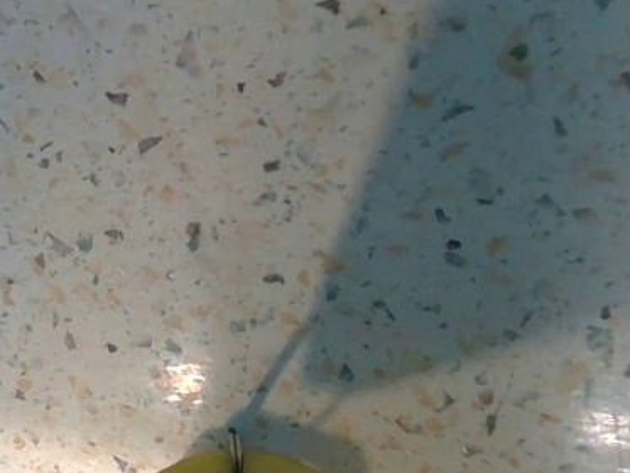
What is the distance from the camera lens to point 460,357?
3.65 inches

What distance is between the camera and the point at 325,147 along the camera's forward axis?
87mm

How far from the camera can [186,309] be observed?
9.6 cm

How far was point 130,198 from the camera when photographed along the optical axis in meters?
0.092

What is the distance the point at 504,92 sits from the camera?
83mm

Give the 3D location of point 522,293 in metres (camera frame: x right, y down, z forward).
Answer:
(0.027, 0.007, 0.089)

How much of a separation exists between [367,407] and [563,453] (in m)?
0.027

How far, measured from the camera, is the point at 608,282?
0.088 meters

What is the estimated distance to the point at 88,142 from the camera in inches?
3.58

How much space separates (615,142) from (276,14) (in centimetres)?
4.4

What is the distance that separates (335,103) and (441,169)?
16 millimetres

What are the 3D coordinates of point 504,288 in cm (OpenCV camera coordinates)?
(2.4, 0.7, 8.9)

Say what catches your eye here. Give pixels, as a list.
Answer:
- key (233,450)

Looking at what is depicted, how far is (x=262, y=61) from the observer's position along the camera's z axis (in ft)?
0.281

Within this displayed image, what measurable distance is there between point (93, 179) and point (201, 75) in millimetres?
22
